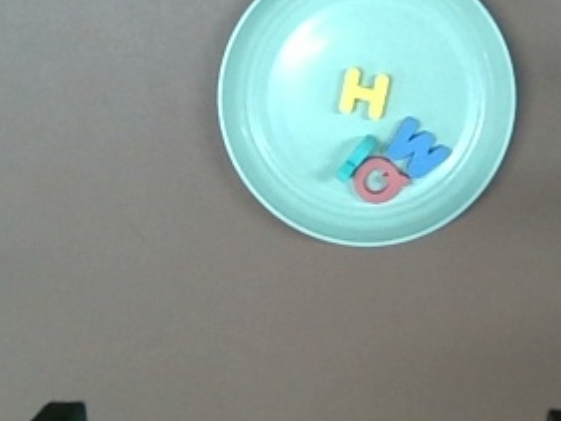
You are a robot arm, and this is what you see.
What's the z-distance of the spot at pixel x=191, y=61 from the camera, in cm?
54.6

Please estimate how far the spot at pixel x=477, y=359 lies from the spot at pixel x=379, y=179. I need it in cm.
15.7

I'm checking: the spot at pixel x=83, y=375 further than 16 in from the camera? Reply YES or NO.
YES

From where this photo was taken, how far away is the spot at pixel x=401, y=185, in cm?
54.2

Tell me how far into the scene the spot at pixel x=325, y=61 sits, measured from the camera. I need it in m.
0.531

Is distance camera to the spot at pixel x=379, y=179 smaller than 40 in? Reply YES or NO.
YES

